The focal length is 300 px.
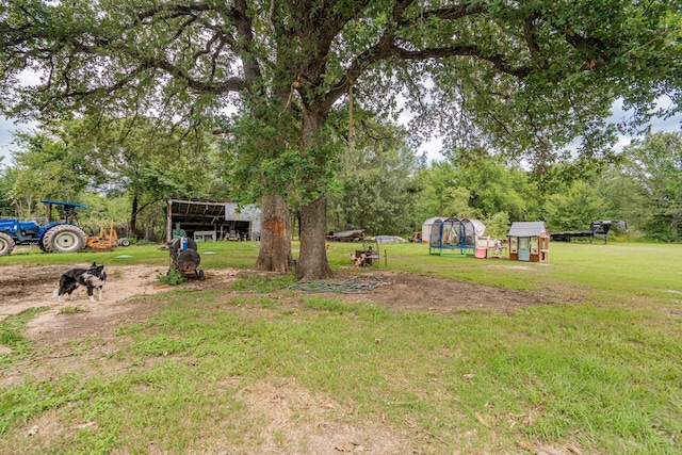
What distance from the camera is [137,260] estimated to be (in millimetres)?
11039

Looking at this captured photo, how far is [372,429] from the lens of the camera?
1.99 m

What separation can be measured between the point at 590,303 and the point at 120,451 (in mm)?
6894

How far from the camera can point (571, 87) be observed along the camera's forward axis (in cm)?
468

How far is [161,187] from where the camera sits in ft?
68.9

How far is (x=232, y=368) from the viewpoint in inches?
109

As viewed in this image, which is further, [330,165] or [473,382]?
[330,165]

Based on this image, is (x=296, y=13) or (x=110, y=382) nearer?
(x=110, y=382)

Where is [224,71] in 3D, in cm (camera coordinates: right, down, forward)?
(-366, -488, 928)

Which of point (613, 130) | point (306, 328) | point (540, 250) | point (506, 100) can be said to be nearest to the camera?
point (306, 328)

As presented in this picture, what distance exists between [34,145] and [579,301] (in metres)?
28.5

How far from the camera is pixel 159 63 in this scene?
7.52m

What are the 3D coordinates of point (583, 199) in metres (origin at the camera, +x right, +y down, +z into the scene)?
(29.05, -3.32, 35.47)

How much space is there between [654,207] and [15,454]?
49.2m

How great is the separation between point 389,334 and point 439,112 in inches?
325

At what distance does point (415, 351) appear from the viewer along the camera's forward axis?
3.21m

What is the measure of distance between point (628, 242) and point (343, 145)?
139ft

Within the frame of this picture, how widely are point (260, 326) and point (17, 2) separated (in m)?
7.90

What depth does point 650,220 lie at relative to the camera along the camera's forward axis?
111 feet

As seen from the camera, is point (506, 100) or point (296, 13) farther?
point (506, 100)

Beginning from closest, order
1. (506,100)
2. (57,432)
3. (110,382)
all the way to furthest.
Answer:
(57,432) < (110,382) < (506,100)

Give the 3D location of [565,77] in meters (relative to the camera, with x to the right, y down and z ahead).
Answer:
(3.49, -2.34, 4.61)

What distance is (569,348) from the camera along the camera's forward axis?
129 inches
